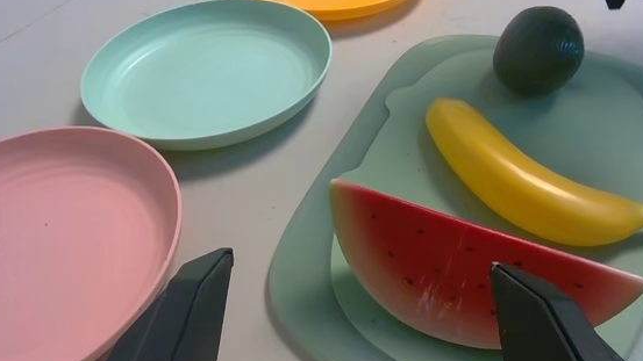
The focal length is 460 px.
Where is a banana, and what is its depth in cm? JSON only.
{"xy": [572, 214], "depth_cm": 22.5}
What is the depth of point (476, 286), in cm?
18.3
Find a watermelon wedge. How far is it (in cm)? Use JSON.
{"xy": [422, 260], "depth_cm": 18.8}
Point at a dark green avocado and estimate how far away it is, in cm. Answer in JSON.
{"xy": [538, 53], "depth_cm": 30.5}
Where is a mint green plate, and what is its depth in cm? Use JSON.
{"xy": [208, 74], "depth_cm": 36.5}
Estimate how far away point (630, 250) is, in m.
0.237
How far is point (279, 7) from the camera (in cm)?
38.5
